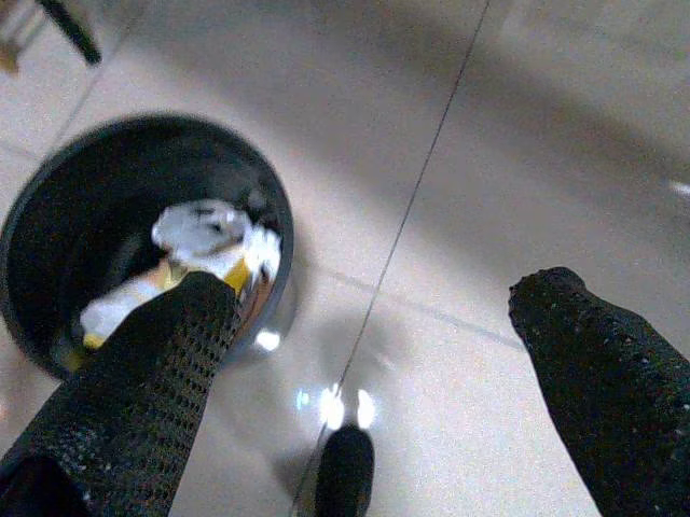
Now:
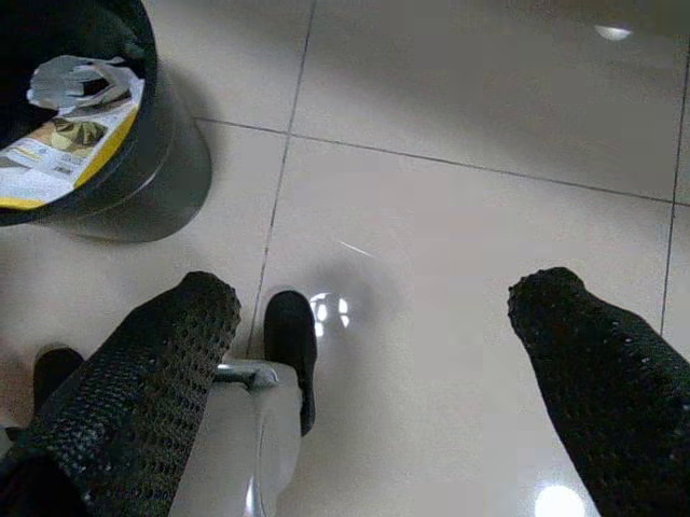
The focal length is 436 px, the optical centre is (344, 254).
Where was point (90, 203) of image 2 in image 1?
hidden
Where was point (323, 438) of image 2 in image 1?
out of view
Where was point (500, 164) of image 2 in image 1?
hidden
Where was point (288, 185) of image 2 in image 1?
[367, 340]
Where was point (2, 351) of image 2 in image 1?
hidden
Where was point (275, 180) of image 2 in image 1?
[355, 332]
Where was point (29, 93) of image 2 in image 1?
[155, 231]
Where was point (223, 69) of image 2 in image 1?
[326, 213]
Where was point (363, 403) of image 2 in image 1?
out of view
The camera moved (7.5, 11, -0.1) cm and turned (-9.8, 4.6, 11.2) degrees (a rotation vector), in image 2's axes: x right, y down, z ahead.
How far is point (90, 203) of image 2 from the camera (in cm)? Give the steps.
Match in image 1: hidden, so can't triangulate
Estimated depth ≈ 36.2 cm
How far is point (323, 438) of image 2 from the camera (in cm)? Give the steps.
Match in image 1: out of view, so can't triangulate
Estimated depth ≈ 57.9 cm
